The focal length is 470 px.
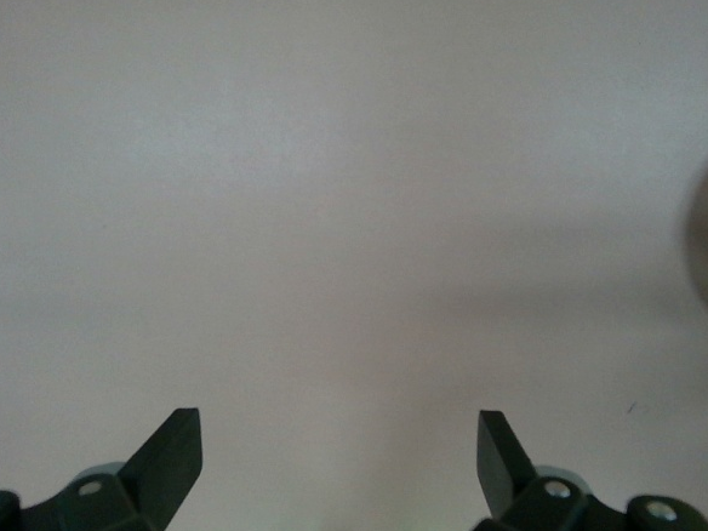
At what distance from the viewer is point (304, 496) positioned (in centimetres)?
68.8

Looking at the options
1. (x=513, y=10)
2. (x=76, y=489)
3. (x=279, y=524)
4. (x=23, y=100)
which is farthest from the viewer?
(x=279, y=524)

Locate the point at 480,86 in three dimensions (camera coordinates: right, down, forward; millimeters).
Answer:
(156, -221, 571)

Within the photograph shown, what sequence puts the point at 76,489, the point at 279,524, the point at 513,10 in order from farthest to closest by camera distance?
1. the point at 279,524
2. the point at 513,10
3. the point at 76,489

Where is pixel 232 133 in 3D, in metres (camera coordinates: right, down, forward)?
(-0.155, -0.168, 0.602)

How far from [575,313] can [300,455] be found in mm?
430

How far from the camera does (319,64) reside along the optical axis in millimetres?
580

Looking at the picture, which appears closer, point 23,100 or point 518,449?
point 518,449

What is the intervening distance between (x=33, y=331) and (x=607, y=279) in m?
0.790

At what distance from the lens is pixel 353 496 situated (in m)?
0.683

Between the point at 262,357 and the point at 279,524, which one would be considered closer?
the point at 262,357

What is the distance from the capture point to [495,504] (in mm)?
129

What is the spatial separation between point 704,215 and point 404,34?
0.444m

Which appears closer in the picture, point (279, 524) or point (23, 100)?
point (23, 100)

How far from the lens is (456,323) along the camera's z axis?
0.627 metres

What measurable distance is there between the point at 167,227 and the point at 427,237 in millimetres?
343

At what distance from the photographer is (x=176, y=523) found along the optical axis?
71.1cm

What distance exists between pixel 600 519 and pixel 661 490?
2.358 feet

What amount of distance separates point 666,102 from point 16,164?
0.837 metres

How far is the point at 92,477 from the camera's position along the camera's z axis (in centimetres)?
11.0

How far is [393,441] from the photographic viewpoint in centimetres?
66.3

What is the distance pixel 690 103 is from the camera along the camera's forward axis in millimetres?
558

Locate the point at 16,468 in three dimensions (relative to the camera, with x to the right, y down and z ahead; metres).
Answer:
(-0.501, 0.301, 0.711)
